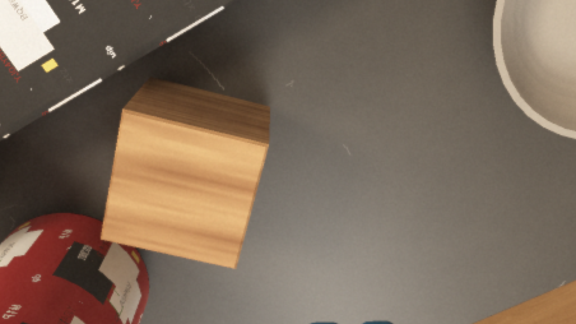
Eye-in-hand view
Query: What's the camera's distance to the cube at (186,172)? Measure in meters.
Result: Somewhere near 0.229 meters.
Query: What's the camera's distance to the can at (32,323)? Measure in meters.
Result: Somewhere near 0.212 meters.
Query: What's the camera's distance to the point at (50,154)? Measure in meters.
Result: Somewhere near 0.283 meters.
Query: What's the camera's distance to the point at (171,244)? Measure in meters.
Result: Somewhere near 0.239 meters.
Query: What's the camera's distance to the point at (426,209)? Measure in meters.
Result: Somewhere near 0.296 meters.
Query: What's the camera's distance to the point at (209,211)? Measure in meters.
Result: Somewhere near 0.235 meters.
